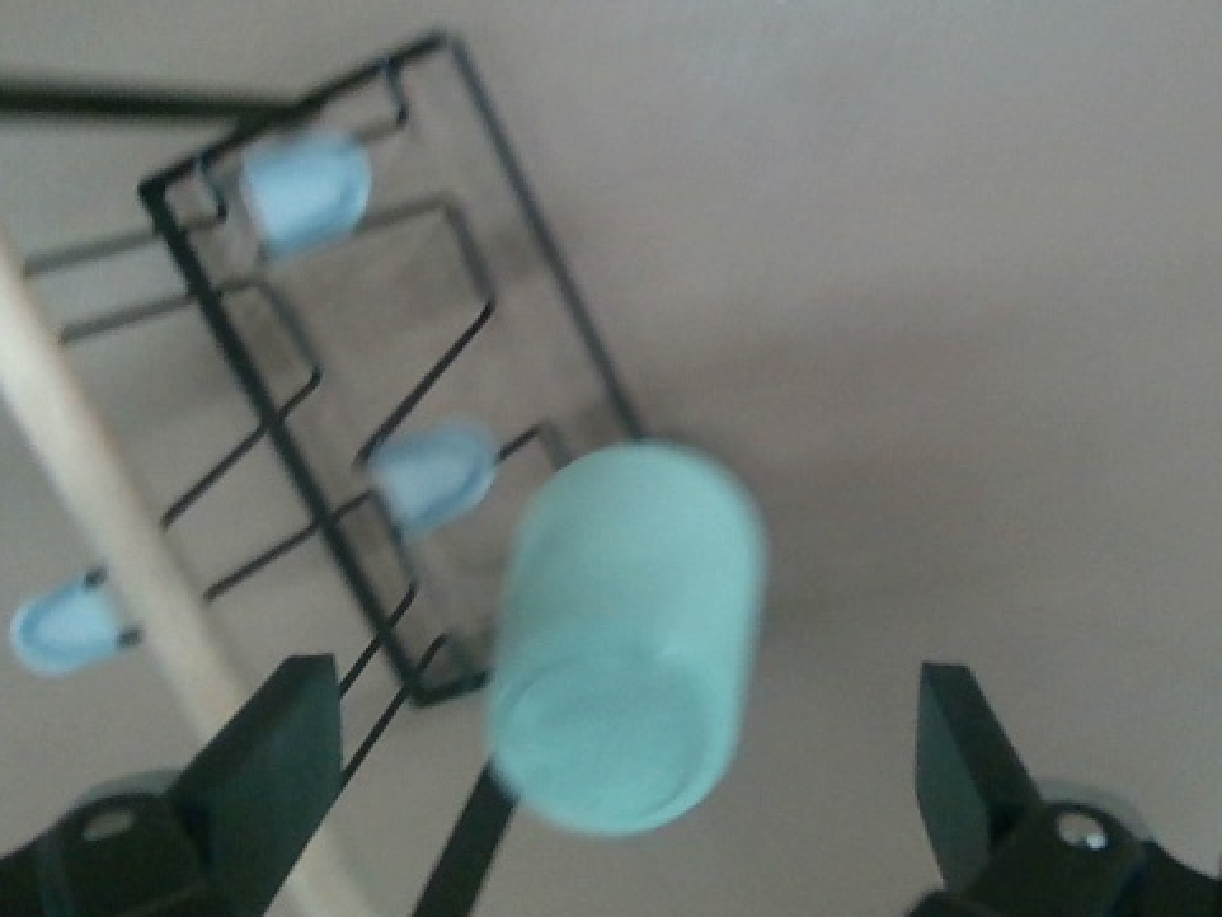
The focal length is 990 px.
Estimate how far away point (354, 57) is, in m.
0.350
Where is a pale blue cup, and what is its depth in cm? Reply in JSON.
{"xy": [636, 570], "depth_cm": 25.4}
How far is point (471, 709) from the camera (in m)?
0.398
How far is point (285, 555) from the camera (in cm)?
39.1
